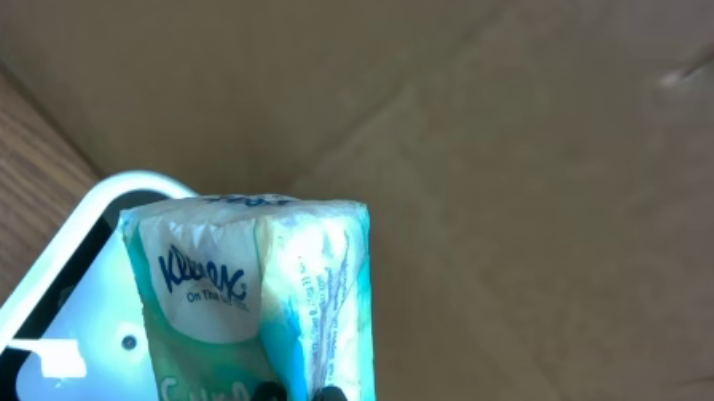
Q1. Judging by depth only, is pixel (493, 11) nearer to the viewer than pixel (236, 123)? Return a boolean.
A1. true

Q2. What depth does the camera see pixel (534, 339) at? No need to be exact.
A2. 8 inches

Q3. Distance from pixel (279, 93) to pixel (534, 339)? No need to be exact.
A3. 5 inches

Q4. Quick check: how far is pixel (429, 115) from pixel (236, 123)? No need to be exact.
A4. 3 inches

